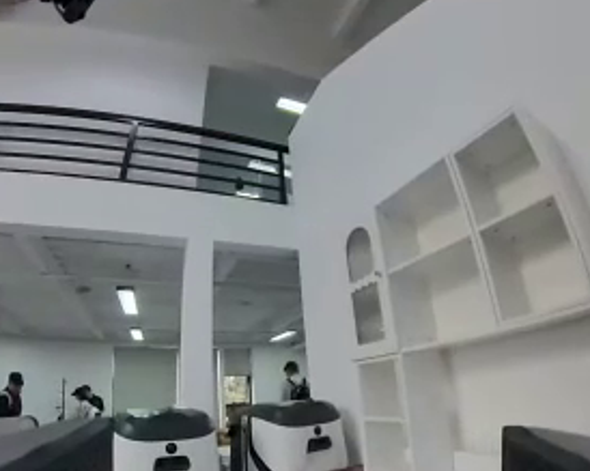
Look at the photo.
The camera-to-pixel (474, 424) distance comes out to 1.07 m.
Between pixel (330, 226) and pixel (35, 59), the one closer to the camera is pixel (330, 226).
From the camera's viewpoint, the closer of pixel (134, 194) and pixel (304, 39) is pixel (134, 194).
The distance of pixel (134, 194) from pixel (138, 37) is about 2.44 m.
